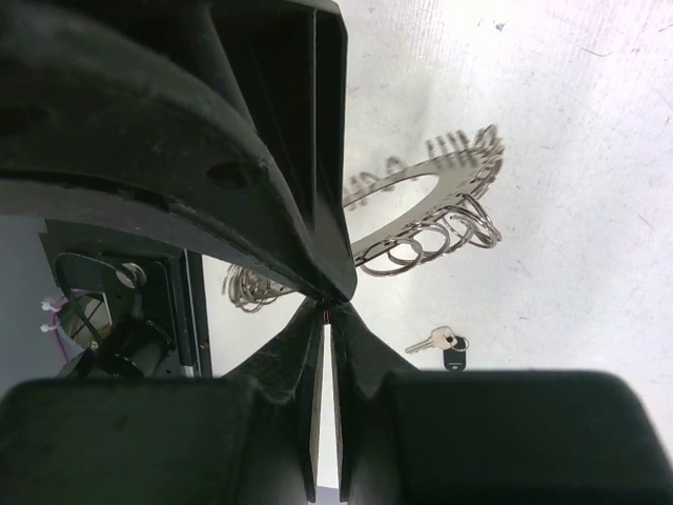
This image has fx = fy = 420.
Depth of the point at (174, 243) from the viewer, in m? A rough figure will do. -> 0.08 m
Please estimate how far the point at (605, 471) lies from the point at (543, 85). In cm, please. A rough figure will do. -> 32 cm
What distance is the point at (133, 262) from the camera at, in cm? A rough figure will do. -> 40 cm
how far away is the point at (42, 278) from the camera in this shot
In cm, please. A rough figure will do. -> 43 cm
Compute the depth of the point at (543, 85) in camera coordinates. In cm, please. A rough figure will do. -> 29 cm
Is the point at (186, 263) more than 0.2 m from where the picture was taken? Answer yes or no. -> yes
